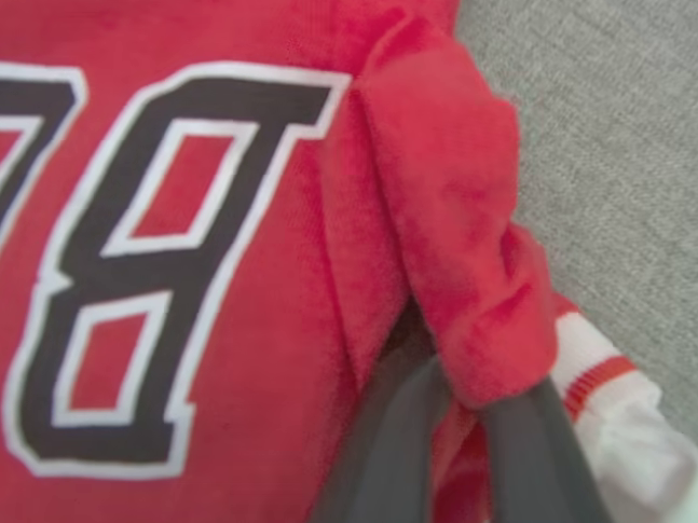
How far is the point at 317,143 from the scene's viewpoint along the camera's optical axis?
0.09m

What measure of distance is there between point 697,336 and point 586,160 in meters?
0.04

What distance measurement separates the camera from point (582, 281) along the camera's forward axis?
0.10m

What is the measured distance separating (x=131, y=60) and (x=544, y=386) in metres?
0.08

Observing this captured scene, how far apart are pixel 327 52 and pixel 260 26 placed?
0.01m

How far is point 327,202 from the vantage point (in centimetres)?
8.8

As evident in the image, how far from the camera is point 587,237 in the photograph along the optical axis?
0.338 feet

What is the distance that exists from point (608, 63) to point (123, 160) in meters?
0.10

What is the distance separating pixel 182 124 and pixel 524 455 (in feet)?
0.24

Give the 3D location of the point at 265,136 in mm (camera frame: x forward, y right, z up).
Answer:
(90, -14, 21)

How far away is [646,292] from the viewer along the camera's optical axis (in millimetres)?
101

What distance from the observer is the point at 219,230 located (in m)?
0.09

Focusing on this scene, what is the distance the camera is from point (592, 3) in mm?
107

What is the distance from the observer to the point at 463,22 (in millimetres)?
109

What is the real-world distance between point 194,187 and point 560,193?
0.229ft

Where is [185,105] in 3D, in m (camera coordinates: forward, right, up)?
(0.091, -0.027, 0.026)

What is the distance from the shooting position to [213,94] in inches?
3.54

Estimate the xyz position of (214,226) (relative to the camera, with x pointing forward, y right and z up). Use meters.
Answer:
(0.092, -0.022, 0.006)
